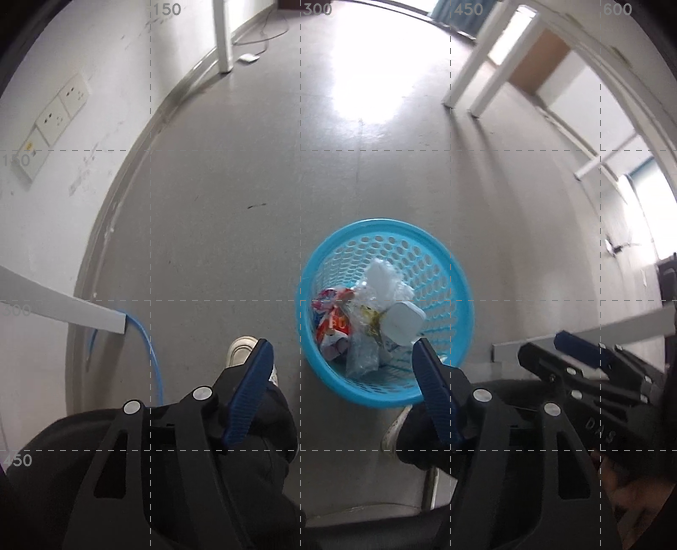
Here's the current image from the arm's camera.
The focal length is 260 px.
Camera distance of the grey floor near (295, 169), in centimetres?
Its depth is about 69 cm.
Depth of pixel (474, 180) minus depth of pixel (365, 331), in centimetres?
By about 40 cm.
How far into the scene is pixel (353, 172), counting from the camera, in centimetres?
It's roughly 72 cm from the lens.
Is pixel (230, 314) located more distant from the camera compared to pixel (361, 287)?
yes
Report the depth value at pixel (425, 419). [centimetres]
Somewhere near 41 cm.
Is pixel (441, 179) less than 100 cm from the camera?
yes
